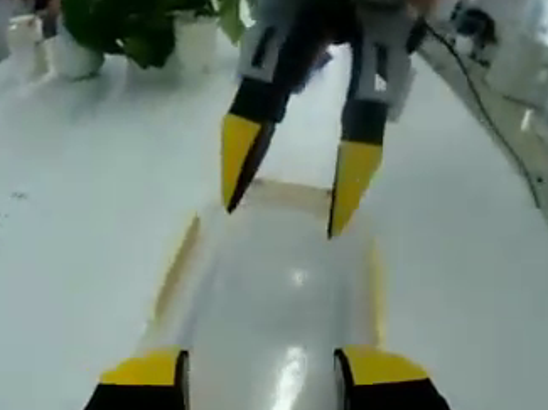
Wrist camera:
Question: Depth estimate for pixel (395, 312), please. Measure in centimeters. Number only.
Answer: 24.9

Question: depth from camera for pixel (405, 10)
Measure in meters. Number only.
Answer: 0.168

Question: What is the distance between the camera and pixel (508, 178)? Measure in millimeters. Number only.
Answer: 406

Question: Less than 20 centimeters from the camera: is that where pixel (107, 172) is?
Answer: nope

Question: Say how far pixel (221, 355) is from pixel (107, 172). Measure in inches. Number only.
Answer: 9.7

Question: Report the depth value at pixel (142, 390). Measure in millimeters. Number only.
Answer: 82

